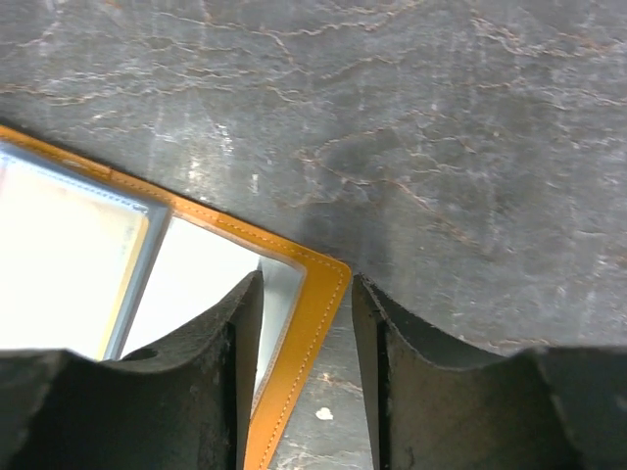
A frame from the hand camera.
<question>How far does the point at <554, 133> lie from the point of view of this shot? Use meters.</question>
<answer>0.145 m or so.</answer>
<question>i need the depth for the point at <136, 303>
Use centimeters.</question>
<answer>Maybe 15.8 cm.</answer>
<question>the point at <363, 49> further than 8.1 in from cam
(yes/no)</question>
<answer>No.</answer>
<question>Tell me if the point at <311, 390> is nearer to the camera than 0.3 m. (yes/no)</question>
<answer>Yes.</answer>
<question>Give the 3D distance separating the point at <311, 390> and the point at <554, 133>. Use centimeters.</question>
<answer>Around 14.3 cm, point to point.</answer>
